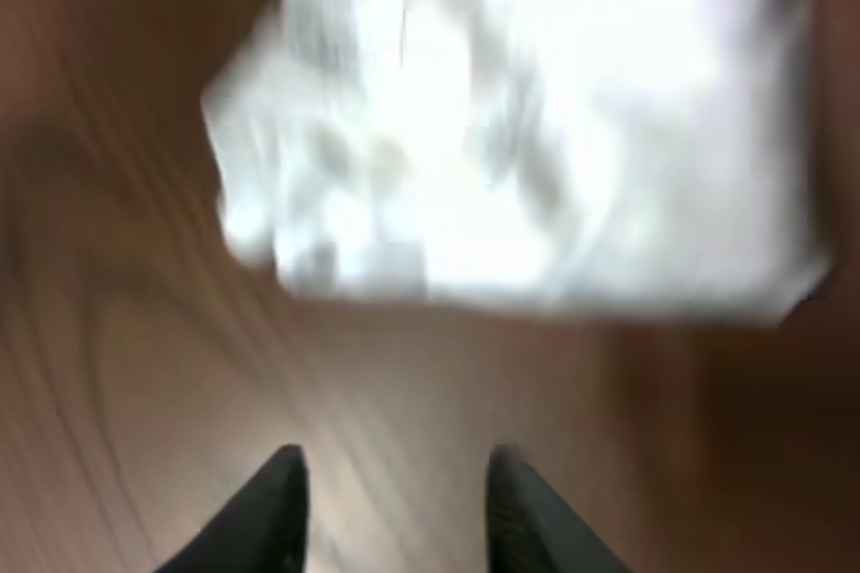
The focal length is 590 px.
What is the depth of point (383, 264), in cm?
21.2
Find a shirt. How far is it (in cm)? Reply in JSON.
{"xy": [528, 152], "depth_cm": 20.4}
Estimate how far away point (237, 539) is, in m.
0.06
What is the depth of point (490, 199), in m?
0.20
